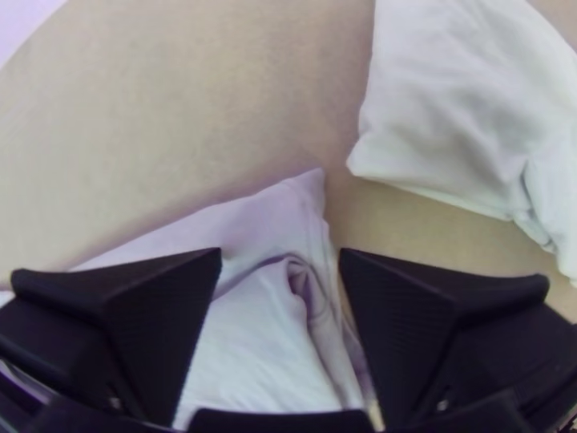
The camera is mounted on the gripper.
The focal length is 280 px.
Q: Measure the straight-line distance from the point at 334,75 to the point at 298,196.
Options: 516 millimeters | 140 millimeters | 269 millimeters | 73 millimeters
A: 73 millimeters
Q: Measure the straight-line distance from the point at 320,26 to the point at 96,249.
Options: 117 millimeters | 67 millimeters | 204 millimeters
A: 204 millimeters
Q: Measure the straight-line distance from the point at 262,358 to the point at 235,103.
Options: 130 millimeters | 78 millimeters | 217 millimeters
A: 130 millimeters
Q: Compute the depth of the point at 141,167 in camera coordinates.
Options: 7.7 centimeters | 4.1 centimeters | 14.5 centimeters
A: 14.5 centimeters
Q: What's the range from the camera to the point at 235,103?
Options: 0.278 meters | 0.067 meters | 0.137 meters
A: 0.137 meters
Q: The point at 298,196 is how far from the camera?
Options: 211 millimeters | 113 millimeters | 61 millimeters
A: 113 millimeters
